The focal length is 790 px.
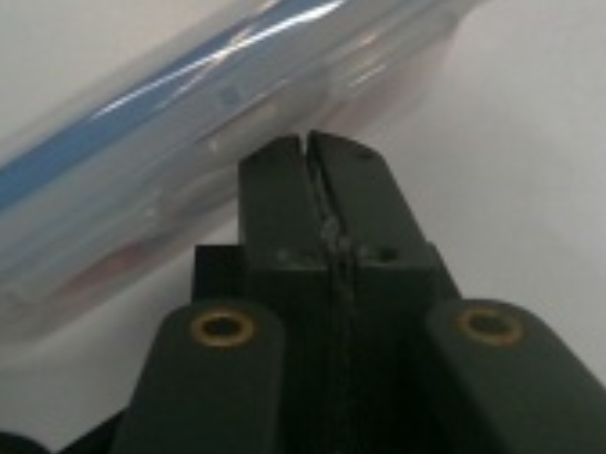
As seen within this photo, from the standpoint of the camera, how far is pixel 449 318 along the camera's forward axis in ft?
0.244

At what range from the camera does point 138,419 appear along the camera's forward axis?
0.061 metres

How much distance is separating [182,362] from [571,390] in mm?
32

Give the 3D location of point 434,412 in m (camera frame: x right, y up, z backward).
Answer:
(0.011, -0.016, -0.071)

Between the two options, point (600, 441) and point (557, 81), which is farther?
point (557, 81)

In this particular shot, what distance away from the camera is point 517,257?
15.0 centimetres

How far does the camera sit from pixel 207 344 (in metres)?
0.071

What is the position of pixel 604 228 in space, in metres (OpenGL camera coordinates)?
(0.056, 0.000, -0.152)

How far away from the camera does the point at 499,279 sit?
148mm

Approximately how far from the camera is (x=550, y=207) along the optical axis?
0.153m

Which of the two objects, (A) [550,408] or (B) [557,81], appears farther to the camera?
(B) [557,81]

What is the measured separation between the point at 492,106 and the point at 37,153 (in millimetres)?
102

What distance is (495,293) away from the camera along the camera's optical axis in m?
0.147

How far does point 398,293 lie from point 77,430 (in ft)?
0.234

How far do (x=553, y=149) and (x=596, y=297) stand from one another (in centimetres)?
2.9

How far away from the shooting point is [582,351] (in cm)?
14.5

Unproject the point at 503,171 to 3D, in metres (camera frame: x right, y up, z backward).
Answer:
(0.038, 0.011, -0.155)

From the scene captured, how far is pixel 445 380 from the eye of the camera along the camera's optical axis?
0.226 feet
